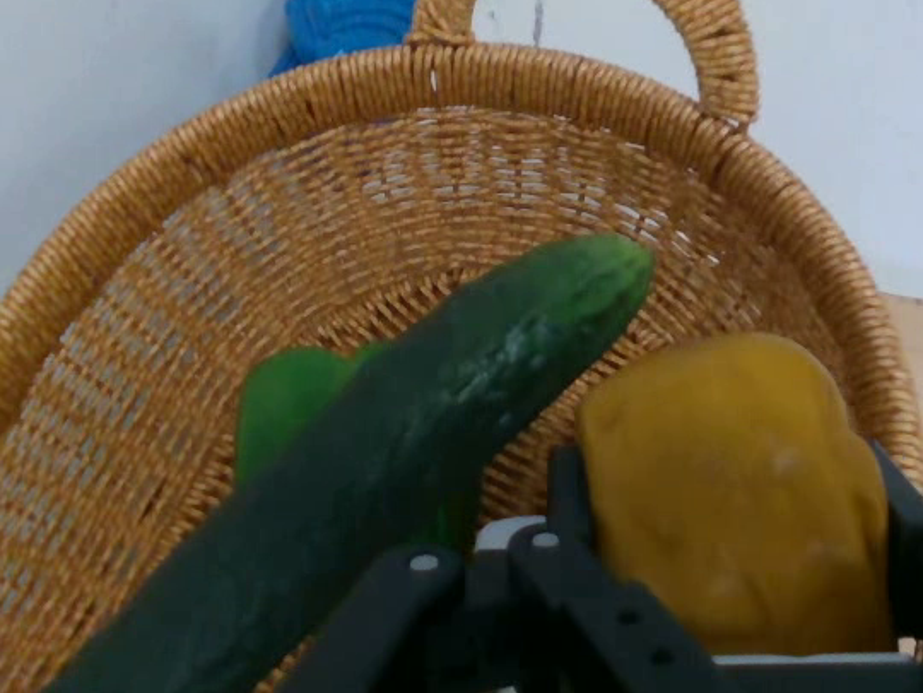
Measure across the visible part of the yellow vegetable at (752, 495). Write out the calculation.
Real size: about 4.5 cm
Edge pixels: (591, 507), (885, 487)
Size in pixels = sqrt((885 - 591)^2 + (507 - 487)^2) = 295 px
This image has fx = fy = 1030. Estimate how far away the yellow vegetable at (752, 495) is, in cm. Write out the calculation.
Depth = focal length * real size / size in pixels = 1030 * 4.5 / 295 = 15.7 cm
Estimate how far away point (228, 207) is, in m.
0.348
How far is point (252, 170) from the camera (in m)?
0.346
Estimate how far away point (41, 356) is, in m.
0.318
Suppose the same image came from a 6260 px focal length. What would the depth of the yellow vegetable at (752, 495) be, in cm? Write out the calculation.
Depth = focal length * real size / size in pixels = 6260 * 4.5 / 295 = 95.5 cm
